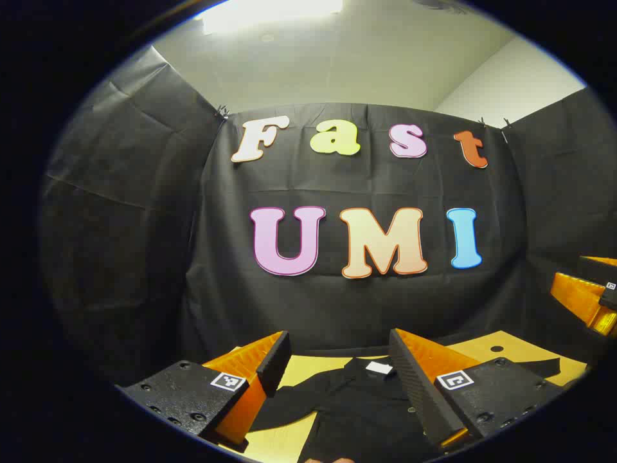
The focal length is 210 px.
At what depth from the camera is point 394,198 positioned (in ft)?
2.720

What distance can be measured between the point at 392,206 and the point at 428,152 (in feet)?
1.363

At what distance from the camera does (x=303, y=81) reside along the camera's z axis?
1.985 metres

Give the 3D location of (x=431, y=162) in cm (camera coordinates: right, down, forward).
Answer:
(60.2, -40.3, 83.2)

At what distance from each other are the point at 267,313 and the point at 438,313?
760 mm

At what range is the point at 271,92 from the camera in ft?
7.133

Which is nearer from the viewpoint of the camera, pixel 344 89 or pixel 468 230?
pixel 468 230

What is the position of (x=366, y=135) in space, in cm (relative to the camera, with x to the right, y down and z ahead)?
(27.3, -55.7, 89.8)

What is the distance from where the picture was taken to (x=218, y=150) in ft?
3.275

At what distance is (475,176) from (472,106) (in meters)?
1.658

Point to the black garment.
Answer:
[353,411]

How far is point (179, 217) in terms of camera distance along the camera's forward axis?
84.1 cm

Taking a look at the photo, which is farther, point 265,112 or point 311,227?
point 265,112

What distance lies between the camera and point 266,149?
37.74 inches

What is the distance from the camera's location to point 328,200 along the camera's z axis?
0.863 meters

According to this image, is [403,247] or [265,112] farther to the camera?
[265,112]

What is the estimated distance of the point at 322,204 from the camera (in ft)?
2.833

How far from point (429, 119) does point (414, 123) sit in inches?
4.99
